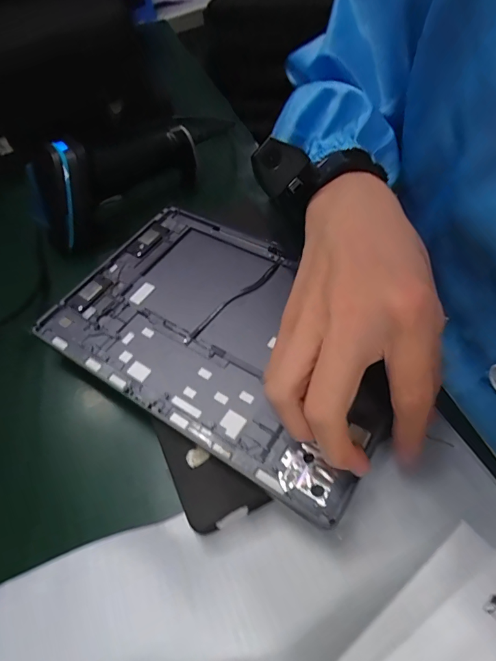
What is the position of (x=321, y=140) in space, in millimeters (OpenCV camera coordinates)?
(56, -145, 308)

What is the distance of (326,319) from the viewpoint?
0.655 ft

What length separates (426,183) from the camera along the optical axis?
296 mm

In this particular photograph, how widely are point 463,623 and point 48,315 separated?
312 mm

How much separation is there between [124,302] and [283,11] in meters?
0.74

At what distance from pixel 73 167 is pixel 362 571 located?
367 millimetres

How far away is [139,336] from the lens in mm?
301

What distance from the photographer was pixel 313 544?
22.6 centimetres

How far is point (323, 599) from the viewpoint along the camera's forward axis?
0.21 metres

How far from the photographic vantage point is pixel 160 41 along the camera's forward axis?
0.68 meters

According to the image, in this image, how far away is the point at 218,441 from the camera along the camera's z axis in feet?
0.81

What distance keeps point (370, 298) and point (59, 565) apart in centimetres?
21.8

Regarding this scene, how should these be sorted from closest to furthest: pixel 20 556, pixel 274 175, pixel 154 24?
1. pixel 274 175
2. pixel 20 556
3. pixel 154 24

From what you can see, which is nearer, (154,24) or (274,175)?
(274,175)

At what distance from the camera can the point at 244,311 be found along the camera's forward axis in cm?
30.6

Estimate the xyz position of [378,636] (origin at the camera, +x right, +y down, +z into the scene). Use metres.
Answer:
(0.055, 0.128, 0.170)

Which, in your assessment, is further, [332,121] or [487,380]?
[332,121]

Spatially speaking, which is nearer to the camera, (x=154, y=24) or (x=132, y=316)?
(x=132, y=316)

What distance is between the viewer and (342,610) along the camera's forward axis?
0.20 m

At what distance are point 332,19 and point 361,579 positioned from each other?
37.2 centimetres

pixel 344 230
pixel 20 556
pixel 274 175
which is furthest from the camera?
pixel 20 556

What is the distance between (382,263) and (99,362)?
0.20 meters

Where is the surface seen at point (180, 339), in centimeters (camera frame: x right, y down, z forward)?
(-4.9, 0.6, 29.4)
